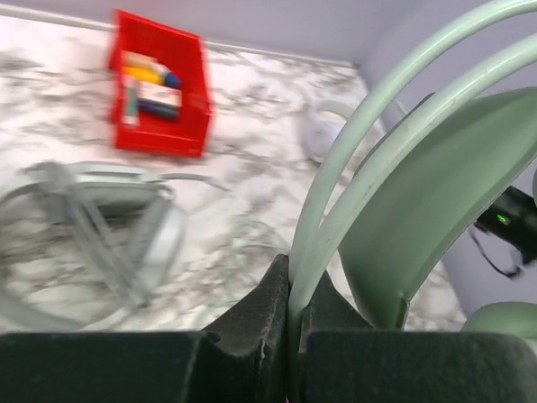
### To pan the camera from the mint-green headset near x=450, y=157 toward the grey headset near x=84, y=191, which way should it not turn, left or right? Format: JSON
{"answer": "right"}

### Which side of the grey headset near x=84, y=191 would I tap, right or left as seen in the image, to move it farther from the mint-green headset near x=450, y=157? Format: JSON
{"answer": "right"}

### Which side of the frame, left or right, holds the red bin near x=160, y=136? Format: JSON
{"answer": "left"}

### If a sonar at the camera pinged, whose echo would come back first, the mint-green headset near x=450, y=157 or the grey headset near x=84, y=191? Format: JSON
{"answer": "the mint-green headset"}

